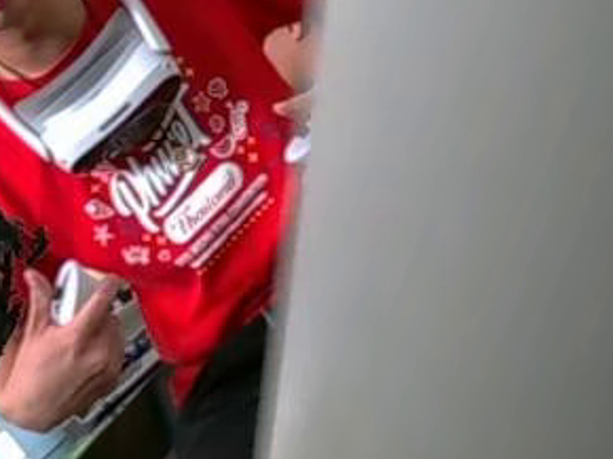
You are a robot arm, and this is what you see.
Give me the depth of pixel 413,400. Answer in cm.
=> 10.6 cm
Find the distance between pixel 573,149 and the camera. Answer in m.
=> 0.071 m
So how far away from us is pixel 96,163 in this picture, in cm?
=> 89.4 cm
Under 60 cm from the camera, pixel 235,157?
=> no
